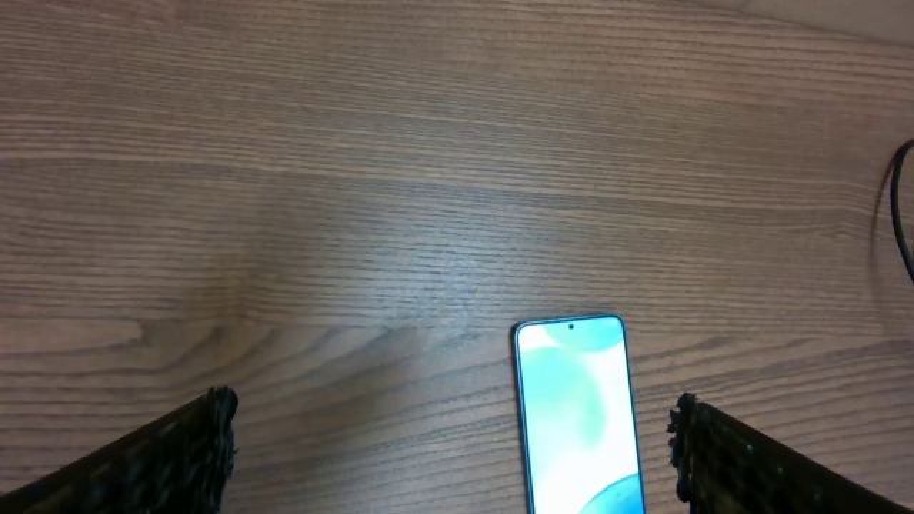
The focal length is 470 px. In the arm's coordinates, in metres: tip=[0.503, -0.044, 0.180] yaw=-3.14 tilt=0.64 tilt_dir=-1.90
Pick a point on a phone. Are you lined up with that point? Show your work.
Phone: pixel (576, 401)
Going straight down, the gripper lands at: (382, 359)
Gap right in the picture ≈ 0.119 m
Gap up in the picture ≈ -0.026 m
Picture right, in the arm's axes = (cos(yaw), sin(yaw)) = (cos(-3.14), sin(-3.14)) = (-1.000, -0.002)
Picture up, in the arm's axes = (-sin(yaw), cos(yaw)) = (0.002, -1.000)
Move = gap right * picture right + gap up * picture up = 0.119 * (-1.000, -0.002) + (-0.026) * (0.002, -1.000) = (-0.119, 0.026) m
Target = tip + move = (0.503, -0.044) + (-0.119, 0.026) = (0.384, -0.018) m
Length of the move = sqrt((-0.119)^2 + 0.026^2) = 0.122 m
Lined up (within 0.02 m)? 0.122 >= 0.02, so no
